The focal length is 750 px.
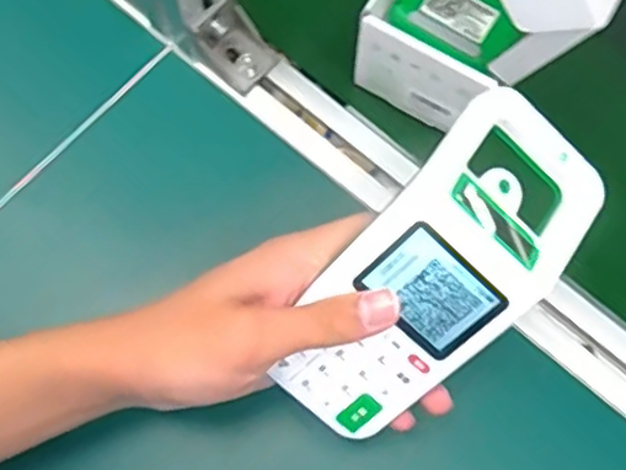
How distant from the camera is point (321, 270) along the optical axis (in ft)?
1.106

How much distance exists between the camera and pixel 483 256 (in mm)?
319

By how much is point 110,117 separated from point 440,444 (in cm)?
30.0

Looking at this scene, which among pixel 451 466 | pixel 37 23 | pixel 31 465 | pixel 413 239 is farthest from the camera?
pixel 37 23

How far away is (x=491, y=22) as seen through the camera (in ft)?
1.388

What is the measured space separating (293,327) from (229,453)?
19.3 cm

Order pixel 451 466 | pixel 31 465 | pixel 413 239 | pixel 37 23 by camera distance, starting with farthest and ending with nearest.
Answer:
pixel 37 23 > pixel 451 466 > pixel 31 465 > pixel 413 239

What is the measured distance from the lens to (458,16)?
0.422 meters

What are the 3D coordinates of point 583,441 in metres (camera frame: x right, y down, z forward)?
(0.175, 0.134, 0.481)

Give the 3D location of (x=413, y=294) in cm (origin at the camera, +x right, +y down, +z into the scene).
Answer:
(4.4, 2.6, 32.9)

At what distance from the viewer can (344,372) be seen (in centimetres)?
34.4

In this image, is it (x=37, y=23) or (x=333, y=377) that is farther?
(x=37, y=23)

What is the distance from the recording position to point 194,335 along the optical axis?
0.320 m

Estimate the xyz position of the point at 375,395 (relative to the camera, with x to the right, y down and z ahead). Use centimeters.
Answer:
(2.9, 7.4, 34.6)

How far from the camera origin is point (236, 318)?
0.317m

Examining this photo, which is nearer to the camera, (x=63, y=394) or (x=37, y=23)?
(x=63, y=394)

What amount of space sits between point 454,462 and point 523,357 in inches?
3.27

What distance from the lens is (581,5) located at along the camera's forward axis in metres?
0.316

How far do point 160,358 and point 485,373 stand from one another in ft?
0.822

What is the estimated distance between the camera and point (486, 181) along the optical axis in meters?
0.345

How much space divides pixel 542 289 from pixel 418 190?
0.070m

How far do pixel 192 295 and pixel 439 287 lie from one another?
10.8 cm

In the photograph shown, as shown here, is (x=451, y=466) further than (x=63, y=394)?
Yes
